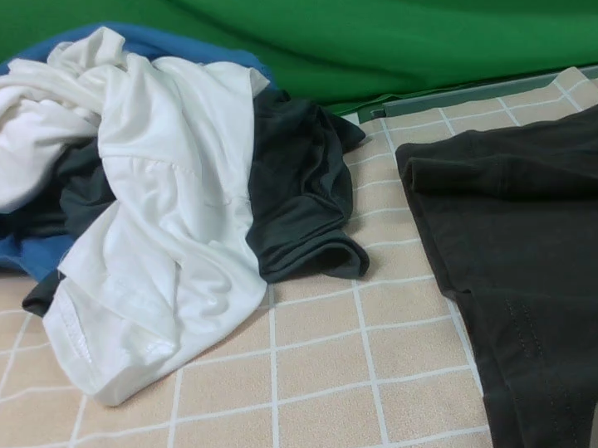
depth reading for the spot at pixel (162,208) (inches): 18
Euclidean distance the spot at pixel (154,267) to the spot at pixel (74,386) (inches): 3
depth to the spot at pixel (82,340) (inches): 16
